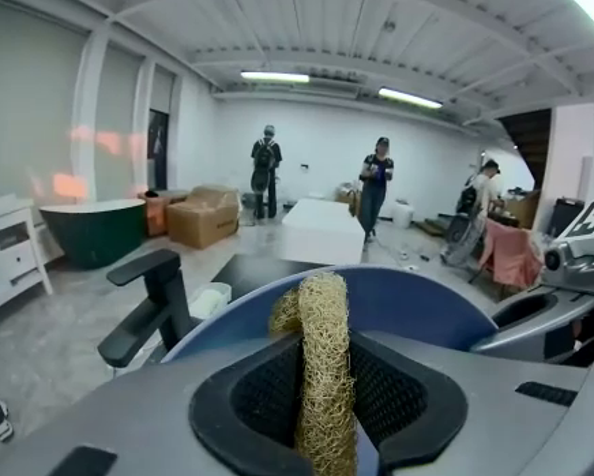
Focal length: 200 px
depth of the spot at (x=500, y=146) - 12 feet.
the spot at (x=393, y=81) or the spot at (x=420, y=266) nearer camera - The spot at (x=420, y=266).
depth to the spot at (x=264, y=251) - 8 feet.
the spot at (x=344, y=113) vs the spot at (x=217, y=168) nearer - The spot at (x=344, y=113).
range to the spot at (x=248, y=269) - 2 feet.
